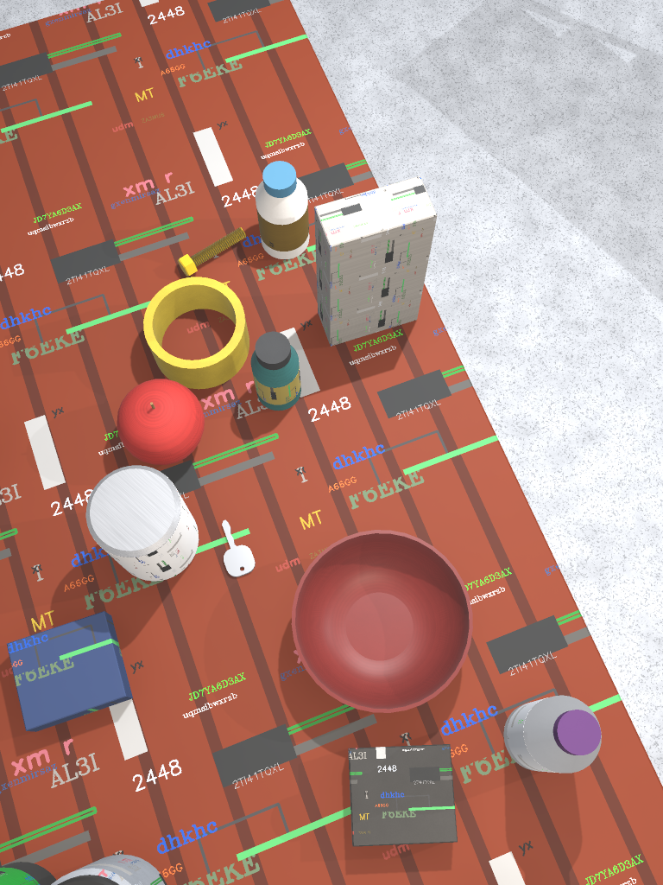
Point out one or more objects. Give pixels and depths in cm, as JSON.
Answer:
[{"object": "box", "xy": [372, 258], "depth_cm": 74.3}]

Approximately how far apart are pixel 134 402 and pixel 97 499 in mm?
108

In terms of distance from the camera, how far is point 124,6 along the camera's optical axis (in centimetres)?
100.9

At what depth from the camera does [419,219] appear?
711mm

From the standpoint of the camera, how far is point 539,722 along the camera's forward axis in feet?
2.17

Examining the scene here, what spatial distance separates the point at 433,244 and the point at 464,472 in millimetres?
897

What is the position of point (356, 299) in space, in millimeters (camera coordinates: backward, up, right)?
(-801, 125, 22)

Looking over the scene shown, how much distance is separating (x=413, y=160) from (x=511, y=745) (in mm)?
1236

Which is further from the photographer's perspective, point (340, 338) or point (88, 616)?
point (340, 338)

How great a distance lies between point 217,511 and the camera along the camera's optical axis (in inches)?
32.40

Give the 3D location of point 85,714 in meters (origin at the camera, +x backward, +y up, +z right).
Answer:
(-0.763, -0.227, -0.205)

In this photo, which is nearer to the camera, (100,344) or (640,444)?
(100,344)

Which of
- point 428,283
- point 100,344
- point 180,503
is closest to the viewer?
point 180,503

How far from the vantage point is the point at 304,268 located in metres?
0.90

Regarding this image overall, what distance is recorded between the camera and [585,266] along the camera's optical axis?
1629 mm

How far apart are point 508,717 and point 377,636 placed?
0.416 feet

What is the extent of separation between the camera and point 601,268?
1.63 metres

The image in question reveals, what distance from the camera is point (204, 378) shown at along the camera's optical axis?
0.84 metres
